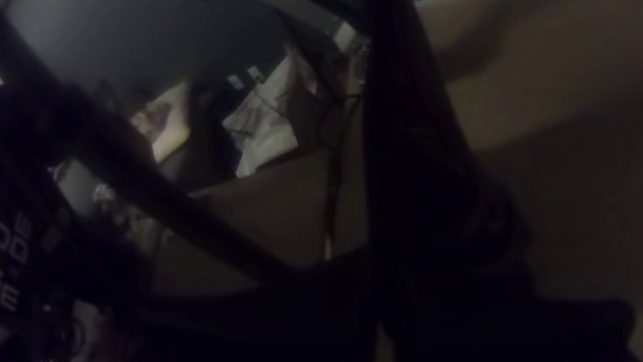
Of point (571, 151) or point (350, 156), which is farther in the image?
point (350, 156)

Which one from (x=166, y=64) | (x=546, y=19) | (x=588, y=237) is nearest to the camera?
(x=588, y=237)

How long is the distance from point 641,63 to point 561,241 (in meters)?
0.315

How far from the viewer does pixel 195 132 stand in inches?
74.74

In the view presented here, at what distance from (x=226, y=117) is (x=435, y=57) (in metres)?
1.807

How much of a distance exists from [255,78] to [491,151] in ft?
6.610

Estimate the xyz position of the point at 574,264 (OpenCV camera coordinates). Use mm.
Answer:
(243, 88, 272)

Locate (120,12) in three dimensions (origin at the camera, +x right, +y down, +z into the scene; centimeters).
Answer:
(-138.6, -104.6, 184.0)

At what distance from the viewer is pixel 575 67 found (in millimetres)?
387

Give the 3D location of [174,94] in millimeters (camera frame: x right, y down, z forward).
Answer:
(-1002, -551, 2152)

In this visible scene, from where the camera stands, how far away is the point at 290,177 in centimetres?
56.3

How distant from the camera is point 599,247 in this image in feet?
0.864

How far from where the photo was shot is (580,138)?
1.096 feet

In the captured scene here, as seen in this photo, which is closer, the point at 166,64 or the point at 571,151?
the point at 571,151

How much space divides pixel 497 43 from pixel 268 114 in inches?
60.94

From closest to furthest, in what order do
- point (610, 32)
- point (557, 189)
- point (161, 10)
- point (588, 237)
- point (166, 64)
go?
point (588, 237), point (557, 189), point (610, 32), point (161, 10), point (166, 64)

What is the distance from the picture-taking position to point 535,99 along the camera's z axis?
39.9 centimetres

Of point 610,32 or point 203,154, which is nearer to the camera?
point 610,32

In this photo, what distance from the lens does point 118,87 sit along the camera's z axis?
7.764 ft

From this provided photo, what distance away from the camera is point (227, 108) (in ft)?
7.300

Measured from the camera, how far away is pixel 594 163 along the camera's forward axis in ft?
1.011

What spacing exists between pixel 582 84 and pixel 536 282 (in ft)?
0.951

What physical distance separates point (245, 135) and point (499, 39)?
5.389 ft
